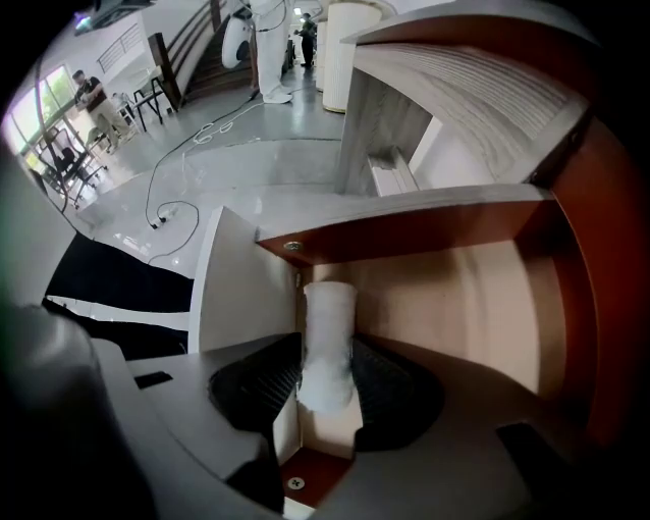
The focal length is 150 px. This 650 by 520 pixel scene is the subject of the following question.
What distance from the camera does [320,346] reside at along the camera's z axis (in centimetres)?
9.5

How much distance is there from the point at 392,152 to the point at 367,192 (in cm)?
25.7

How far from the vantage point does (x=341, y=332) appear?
96 mm

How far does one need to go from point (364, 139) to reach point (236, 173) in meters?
0.687

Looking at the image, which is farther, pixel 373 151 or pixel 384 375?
pixel 373 151

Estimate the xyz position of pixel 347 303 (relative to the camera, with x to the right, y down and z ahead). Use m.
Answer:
(0.015, 0.029, 0.099)

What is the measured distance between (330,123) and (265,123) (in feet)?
1.198

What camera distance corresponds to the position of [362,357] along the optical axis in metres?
0.084

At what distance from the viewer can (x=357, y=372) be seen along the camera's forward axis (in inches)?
3.43

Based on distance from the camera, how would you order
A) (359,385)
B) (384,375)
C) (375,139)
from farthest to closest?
(375,139), (359,385), (384,375)

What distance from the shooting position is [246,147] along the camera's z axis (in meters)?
0.594

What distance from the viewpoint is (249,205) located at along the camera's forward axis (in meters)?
0.770

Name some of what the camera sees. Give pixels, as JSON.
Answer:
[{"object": "drawer", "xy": [463, 289]}]

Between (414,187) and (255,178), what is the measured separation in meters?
0.805

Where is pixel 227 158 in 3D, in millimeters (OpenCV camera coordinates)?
(-506, -523, 632)

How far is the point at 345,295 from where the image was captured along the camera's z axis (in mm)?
100

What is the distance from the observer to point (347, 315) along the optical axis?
99 millimetres

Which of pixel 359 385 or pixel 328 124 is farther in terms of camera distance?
pixel 328 124
